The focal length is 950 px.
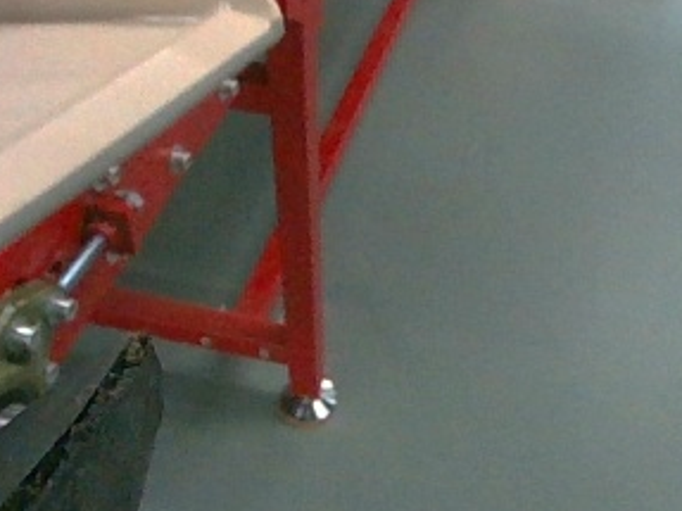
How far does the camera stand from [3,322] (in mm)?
461

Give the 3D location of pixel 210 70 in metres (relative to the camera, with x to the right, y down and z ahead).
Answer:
(-0.037, -0.054, 0.275)

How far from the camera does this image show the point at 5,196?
0.753 ft

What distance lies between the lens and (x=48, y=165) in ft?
0.78

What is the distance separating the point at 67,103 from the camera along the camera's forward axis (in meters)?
0.28

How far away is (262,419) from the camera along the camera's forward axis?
1.38 meters

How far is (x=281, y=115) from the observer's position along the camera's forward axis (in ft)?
3.33

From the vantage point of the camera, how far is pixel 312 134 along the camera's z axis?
104.8 cm

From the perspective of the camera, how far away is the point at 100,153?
0.25 metres

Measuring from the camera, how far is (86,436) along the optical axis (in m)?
0.09

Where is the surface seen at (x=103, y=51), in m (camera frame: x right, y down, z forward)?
(-0.073, -0.064, 0.301)
